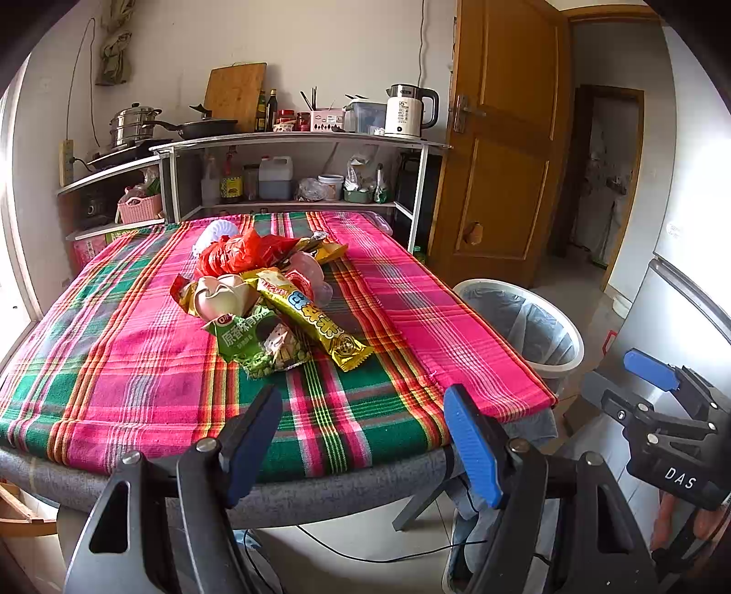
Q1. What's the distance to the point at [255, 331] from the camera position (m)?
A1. Maybe 0.210 meters.

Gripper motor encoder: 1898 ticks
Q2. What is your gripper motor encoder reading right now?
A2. My gripper motor encoder reads 1898 ticks.

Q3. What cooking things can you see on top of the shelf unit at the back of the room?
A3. A steamer pot, a frying pan, a cutting board, bottles and a kettle

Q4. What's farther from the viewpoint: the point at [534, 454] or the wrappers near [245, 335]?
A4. Looks like the wrappers near [245, 335].

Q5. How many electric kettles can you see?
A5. One

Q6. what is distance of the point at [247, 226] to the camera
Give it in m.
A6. I'd estimate 0.510 meters.

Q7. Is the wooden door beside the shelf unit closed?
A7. No, the door is standing open.

